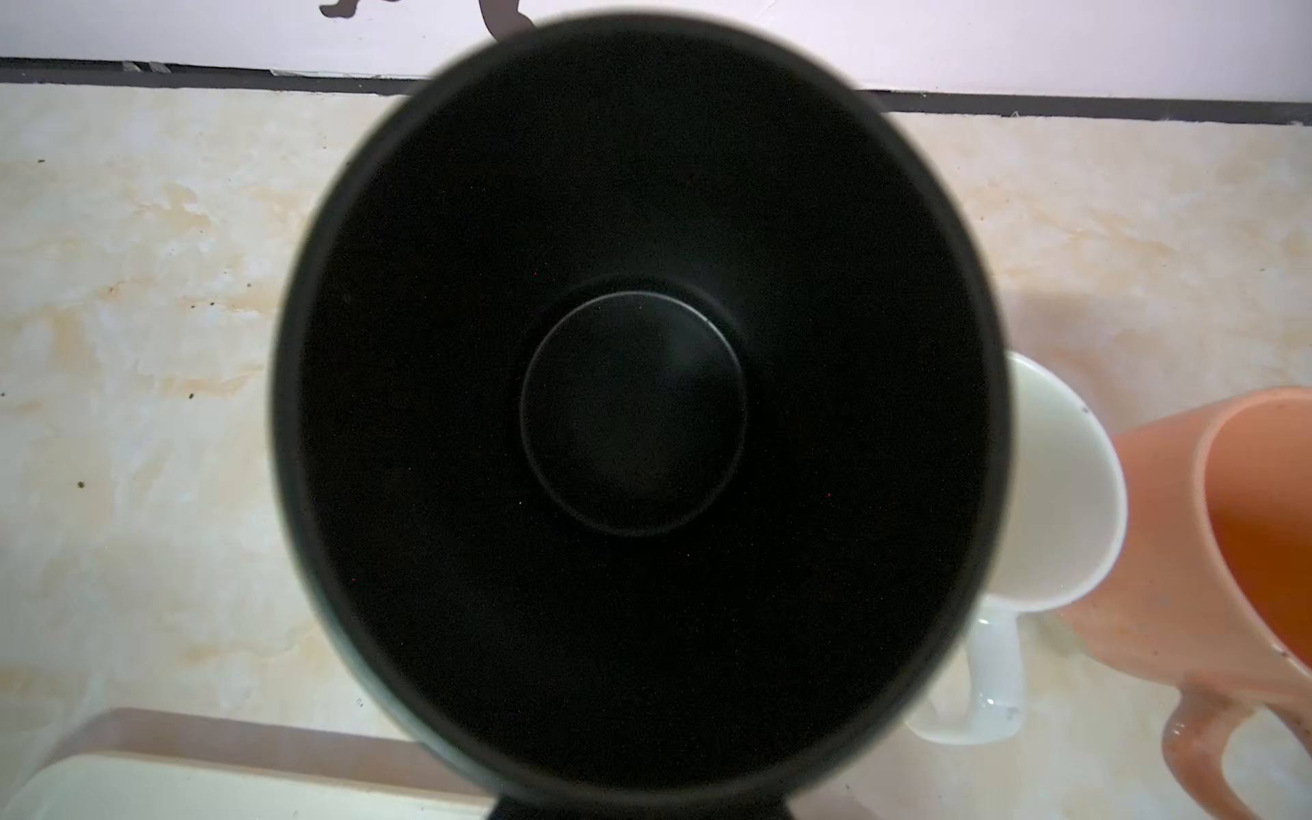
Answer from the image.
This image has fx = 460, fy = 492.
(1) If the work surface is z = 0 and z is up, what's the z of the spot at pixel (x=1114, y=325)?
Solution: 0.000m
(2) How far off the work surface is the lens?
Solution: 0.236m
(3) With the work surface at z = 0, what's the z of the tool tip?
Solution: 0.130m
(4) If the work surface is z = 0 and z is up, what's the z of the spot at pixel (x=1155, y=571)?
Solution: 0.077m
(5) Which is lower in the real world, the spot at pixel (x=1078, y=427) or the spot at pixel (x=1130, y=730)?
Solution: the spot at pixel (x=1130, y=730)
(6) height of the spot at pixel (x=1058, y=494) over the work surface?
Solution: 0.071m
